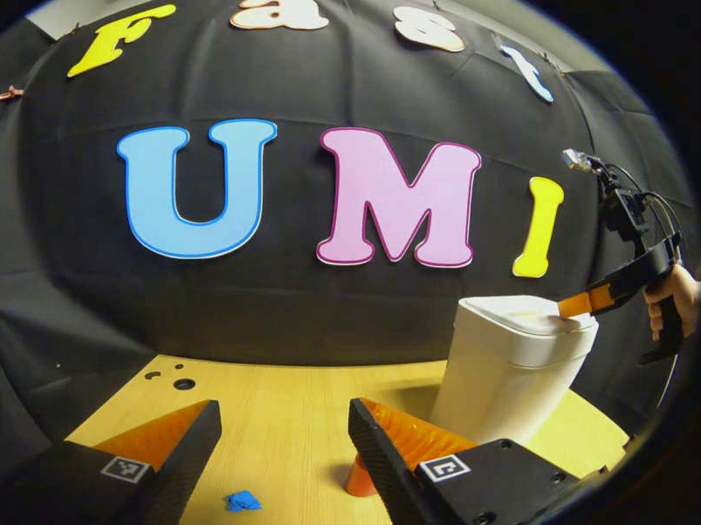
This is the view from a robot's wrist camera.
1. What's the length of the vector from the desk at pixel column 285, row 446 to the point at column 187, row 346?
The estimated distance from the point at column 187, row 346 to the desk at pixel column 285, row 446 is 36.8 centimeters.
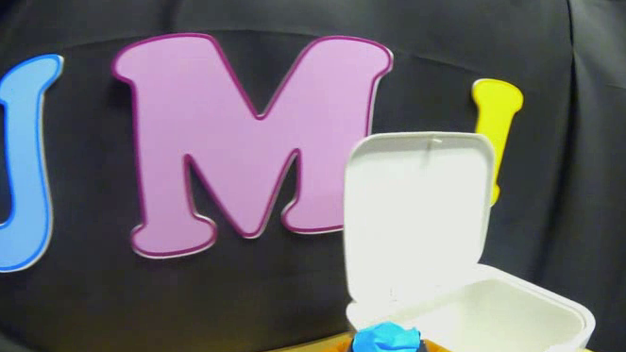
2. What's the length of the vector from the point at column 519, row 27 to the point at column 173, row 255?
The estimated distance from the point at column 173, row 255 to the point at column 519, row 27 is 83.7 centimeters.
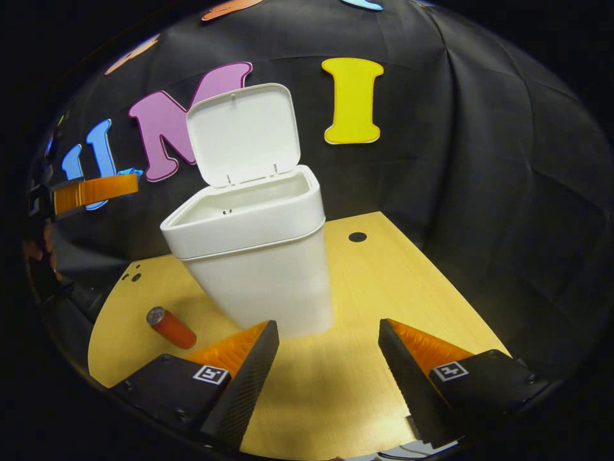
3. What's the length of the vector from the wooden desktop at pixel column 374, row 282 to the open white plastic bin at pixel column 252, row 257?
The estimated distance from the open white plastic bin at pixel column 252, row 257 to the wooden desktop at pixel column 374, row 282 is 31.7 centimeters.
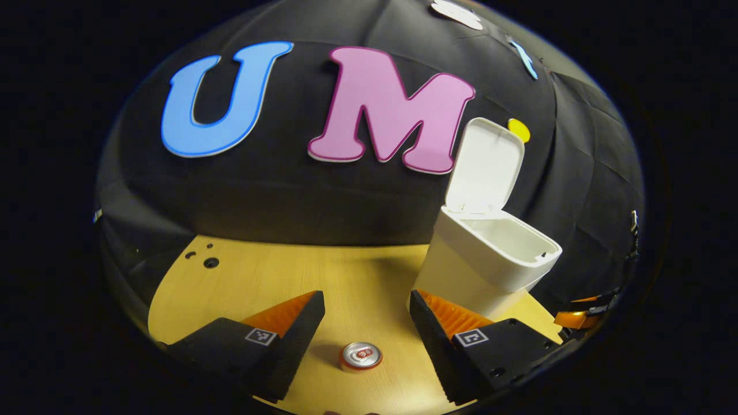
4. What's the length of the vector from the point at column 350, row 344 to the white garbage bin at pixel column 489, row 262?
The estimated distance from the white garbage bin at pixel column 489, row 262 to the point at column 350, row 344 is 21.9 centimeters.
